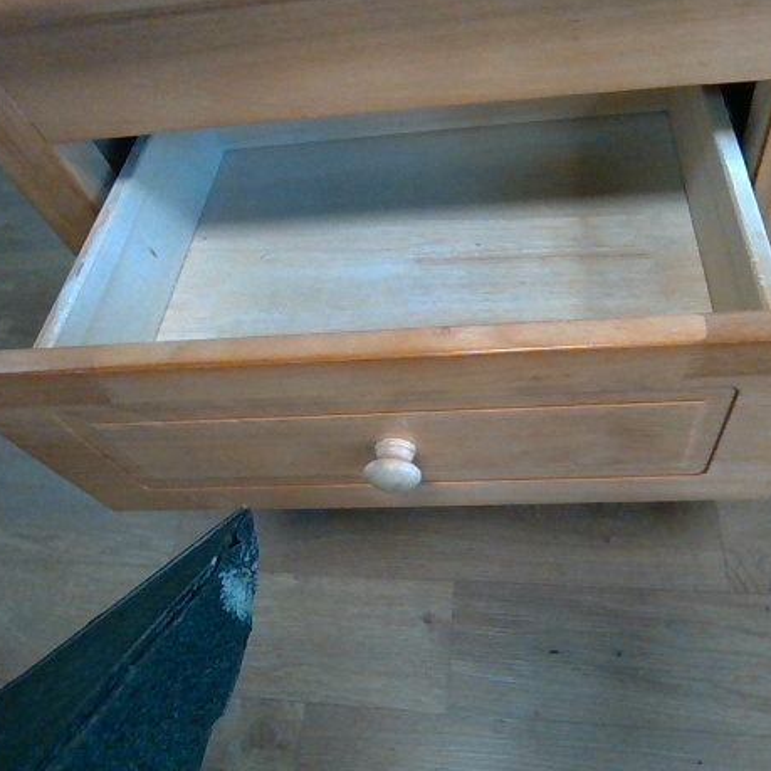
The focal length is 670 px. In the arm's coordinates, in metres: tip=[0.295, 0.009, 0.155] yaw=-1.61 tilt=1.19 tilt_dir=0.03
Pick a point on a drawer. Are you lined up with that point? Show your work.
Drawer: at (430, 387)
Spot straight below the gripper: below the image
Error right in the image ≈ -0.038 m
Error up in the image ≈ 0.114 m
Image right, in the arm's axes = (cos(yaw), sin(yaw)) = (cos(-1.61), sin(-1.61)) = (-0.039, -0.999)
Image up, in the arm's axes = (-sin(yaw), cos(yaw)) = (0.999, -0.039)
Move = error right · image right + error up · image up = -0.038 · (-0.039, -0.999) + 0.114 · (0.999, -0.039) = (0.115, 0.034) m
Target = tip + move = (0.295, 0.009) + (0.115, 0.034) = (0.410, 0.043) m
Distance to move = √(0.115² + 0.034²) = 0.120 m
Lined up (within 0.02 m)? 0.120 ≥ 0.02, so no
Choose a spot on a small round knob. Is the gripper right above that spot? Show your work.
Small round knob: at (392, 462)
Spot straight below the gripper: below the image
Error right in the image ≈ -0.063 m
Error up in the image ≈ 0.109 m
Image right, in the arm's axes = (cos(yaw), sin(yaw)) = (cos(-1.61), sin(-1.61)) = (-0.039, -0.999)
Image up, in the arm's axes = (-sin(yaw), cos(yaw)) = (0.999, -0.039)
Move = error right · image right + error up · image up = -0.063 · (-0.039, -0.999) + 0.109 · (0.999, -0.039) = (0.111, 0.059) m
Target = tip + move = (0.295, 0.009) + (0.111, 0.059) = (0.406, 0.068) m
Distance to move = √(0.111² + 0.059²) = 0.126 m
Lined up (within 0.02 m)? 0.126 ≥ 0.02, so no
